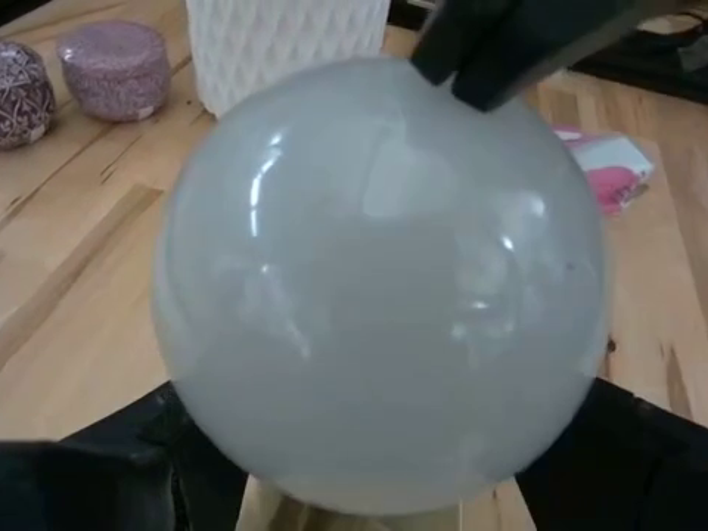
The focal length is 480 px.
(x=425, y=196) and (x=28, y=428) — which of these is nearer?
(x=425, y=196)

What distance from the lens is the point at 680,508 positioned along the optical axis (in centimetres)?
5.6

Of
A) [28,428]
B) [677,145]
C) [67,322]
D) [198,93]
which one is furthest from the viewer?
[677,145]

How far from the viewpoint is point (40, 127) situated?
0.253 m

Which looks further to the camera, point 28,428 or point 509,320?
point 28,428

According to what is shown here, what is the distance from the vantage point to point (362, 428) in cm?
5.8

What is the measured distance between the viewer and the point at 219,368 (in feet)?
0.193

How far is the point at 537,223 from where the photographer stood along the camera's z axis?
0.194 feet

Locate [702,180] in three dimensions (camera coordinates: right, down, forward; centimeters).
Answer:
(23.8, -5.8, 34.5)

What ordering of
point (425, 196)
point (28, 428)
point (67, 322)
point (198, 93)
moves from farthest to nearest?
point (198, 93) → point (67, 322) → point (28, 428) → point (425, 196)

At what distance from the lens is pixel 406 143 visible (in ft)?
0.185

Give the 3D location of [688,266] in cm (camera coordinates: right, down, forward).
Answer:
(18.8, 0.0, 28.3)

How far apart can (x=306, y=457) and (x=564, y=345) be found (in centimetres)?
3.5

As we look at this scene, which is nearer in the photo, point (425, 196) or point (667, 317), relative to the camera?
point (425, 196)

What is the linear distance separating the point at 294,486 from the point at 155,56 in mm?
279

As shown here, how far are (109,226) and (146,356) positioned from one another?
7.9 cm

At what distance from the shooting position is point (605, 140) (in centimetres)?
28.7

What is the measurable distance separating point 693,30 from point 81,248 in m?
0.472

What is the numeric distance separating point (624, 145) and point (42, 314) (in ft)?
1.036

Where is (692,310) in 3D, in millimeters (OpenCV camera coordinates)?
(174, 23, 259)

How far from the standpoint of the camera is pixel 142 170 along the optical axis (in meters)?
0.260

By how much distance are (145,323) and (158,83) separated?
0.160 m

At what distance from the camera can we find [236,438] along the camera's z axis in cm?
6.3
